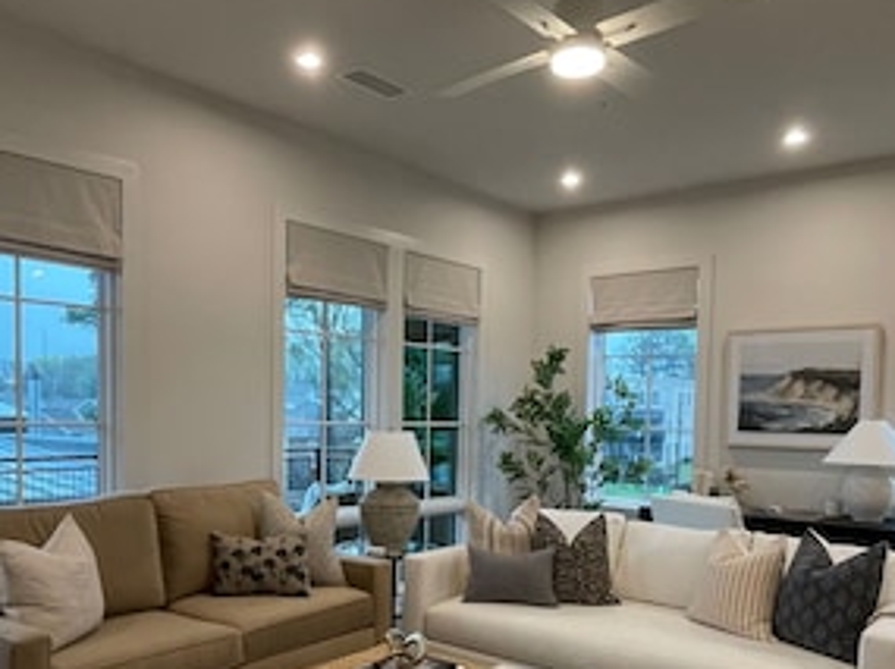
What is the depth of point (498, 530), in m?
3.859
